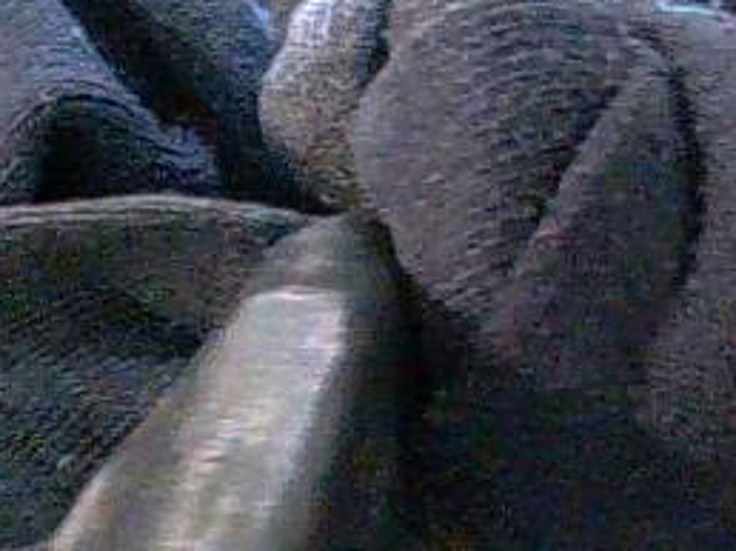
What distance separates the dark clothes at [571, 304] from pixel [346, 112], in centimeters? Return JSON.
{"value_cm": 3}

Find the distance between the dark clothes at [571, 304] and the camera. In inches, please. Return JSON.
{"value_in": 3}

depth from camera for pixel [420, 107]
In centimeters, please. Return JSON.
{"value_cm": 9}

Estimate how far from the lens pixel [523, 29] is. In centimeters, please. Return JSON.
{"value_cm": 8}

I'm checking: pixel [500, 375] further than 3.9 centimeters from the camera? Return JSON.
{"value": true}

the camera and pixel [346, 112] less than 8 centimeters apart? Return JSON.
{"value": false}

